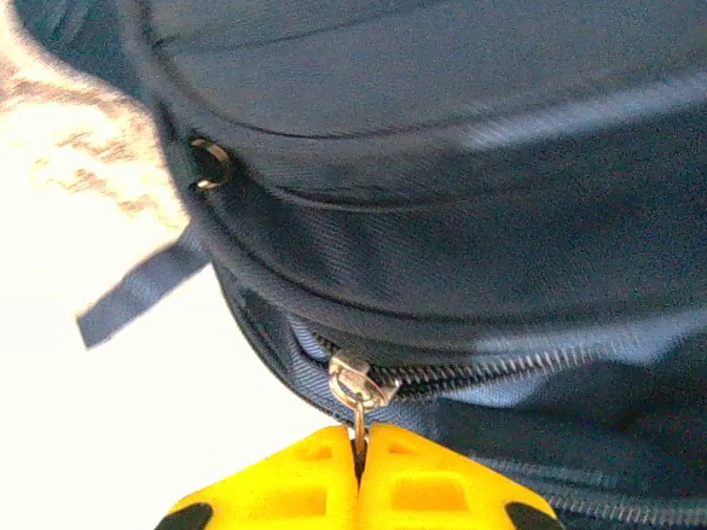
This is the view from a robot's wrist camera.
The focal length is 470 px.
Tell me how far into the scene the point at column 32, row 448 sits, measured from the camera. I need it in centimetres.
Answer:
Estimated at 30.4 centimetres.
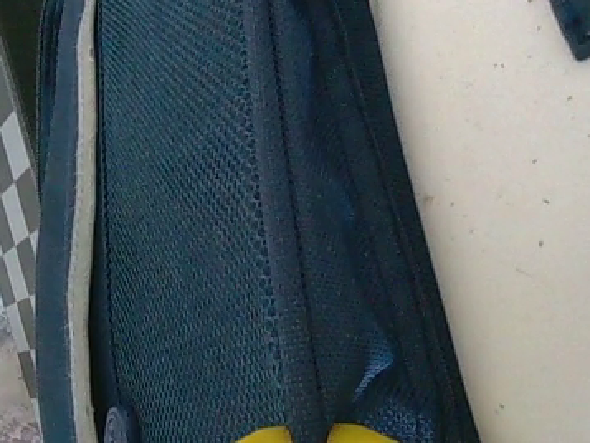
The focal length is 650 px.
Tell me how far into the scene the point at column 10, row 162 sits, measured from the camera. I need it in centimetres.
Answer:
Estimated at 45.9 centimetres.
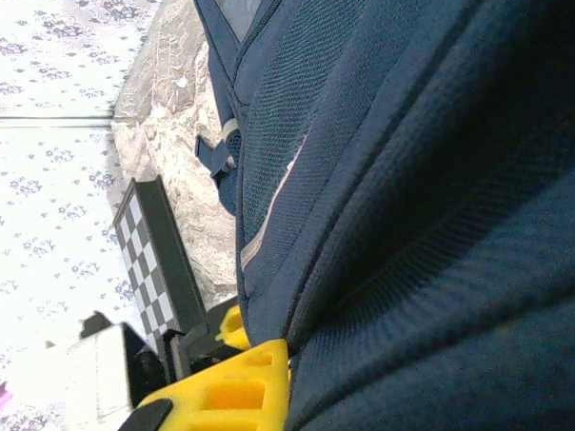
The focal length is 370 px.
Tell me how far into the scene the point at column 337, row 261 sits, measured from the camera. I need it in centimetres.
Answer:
Estimated at 7.7 centimetres.
